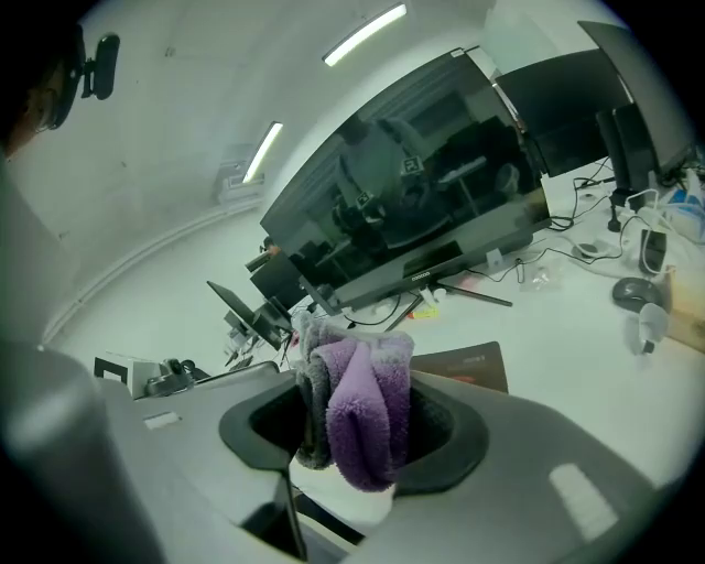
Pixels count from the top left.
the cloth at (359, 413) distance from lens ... 6.1 cm
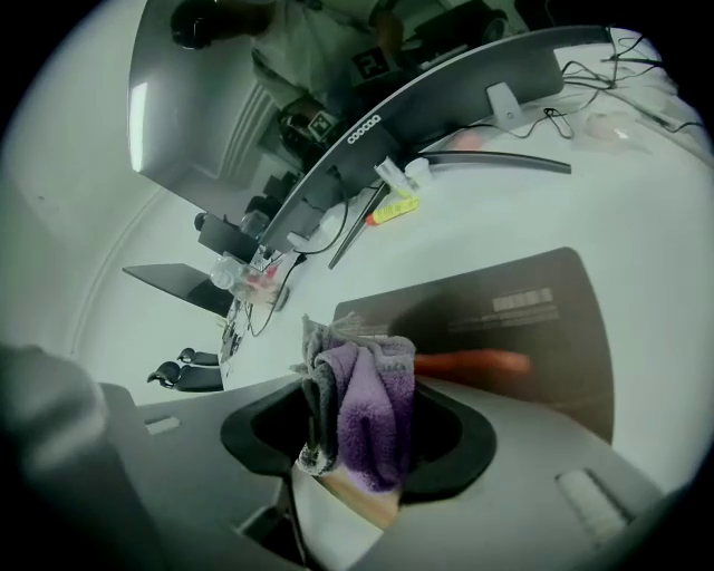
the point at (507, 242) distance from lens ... 10.0 cm
